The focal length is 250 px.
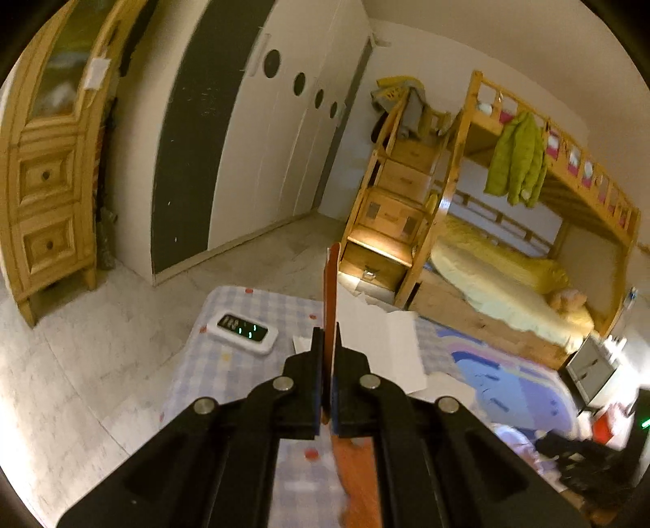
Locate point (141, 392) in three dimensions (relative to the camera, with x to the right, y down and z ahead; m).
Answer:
(-0.548, 0.353, 0.543)

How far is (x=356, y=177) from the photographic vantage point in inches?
103.20

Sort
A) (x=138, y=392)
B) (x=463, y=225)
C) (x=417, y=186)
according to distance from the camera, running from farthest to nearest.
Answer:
1. (x=463, y=225)
2. (x=417, y=186)
3. (x=138, y=392)

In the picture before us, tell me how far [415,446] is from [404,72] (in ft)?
10.241

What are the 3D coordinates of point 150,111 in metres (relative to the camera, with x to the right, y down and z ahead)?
(-0.665, -0.627, 0.625)

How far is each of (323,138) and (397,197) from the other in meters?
0.959

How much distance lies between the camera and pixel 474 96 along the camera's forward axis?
3.340 ft

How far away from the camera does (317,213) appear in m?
2.786

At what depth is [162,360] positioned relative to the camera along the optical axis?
67.4 centimetres

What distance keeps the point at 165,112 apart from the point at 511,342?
85.84 inches

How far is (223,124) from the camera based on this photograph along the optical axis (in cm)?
92.1

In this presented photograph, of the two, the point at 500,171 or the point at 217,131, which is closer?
the point at 217,131

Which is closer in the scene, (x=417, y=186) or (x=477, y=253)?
(x=417, y=186)

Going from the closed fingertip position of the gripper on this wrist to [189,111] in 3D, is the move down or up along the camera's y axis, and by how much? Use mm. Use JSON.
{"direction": "up", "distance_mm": 663}

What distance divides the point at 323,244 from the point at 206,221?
1045 millimetres

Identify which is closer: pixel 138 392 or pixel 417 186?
pixel 138 392

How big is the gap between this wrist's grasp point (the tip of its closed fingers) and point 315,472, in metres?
0.182

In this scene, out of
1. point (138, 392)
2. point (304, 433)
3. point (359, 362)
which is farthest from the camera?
point (138, 392)

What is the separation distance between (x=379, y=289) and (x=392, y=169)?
99.8 centimetres

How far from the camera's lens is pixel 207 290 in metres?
1.078

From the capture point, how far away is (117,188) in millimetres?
803

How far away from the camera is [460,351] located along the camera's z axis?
122.2 centimetres

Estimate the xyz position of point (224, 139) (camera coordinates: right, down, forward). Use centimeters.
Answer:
(-46.7, -63.0, 97.8)

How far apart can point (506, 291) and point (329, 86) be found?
201.3 centimetres

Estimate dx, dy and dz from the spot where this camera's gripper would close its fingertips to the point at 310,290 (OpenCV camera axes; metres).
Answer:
(-0.074, 0.047, 1.226)

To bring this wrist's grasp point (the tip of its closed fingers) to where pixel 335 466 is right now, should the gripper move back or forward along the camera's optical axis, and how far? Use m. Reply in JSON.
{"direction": "forward", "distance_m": 0.080}

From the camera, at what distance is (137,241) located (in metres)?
0.877
